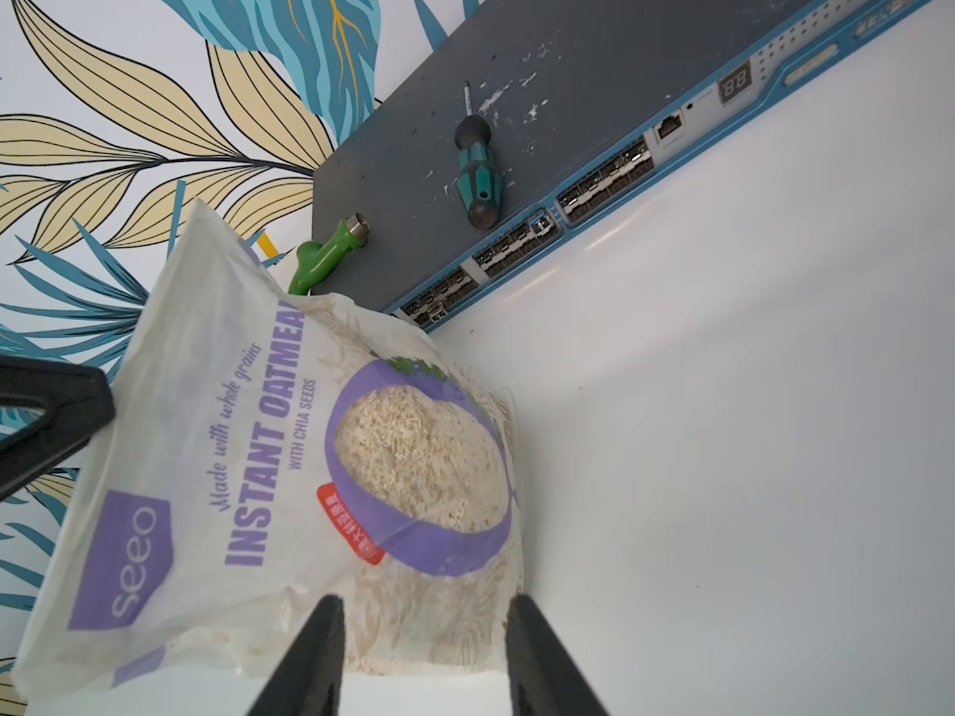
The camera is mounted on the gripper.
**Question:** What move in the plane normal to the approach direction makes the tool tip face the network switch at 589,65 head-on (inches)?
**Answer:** Right by 4.4 in, then up by 4.9 in

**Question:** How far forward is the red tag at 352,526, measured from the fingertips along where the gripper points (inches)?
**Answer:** About 2.2 in

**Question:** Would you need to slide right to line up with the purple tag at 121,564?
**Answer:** Nope

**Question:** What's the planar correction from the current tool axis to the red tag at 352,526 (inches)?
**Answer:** Left by 1.0 in, then down by 1.2 in

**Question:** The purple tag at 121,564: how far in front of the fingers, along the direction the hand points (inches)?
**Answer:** About 0.8 in

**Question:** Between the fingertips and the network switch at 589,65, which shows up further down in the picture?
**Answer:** The fingertips

